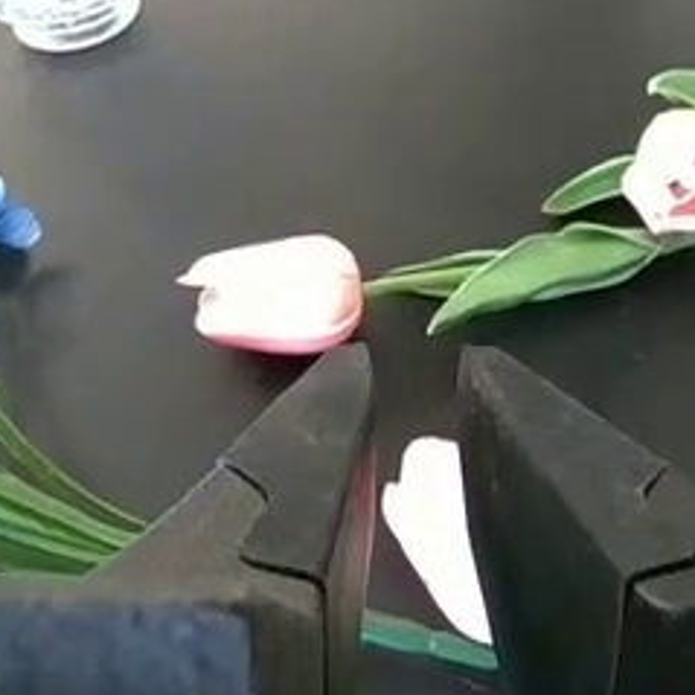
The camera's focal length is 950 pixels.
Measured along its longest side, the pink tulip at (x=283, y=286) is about 4.5 centimeters.
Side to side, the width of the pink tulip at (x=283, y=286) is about 3.0 centimeters.
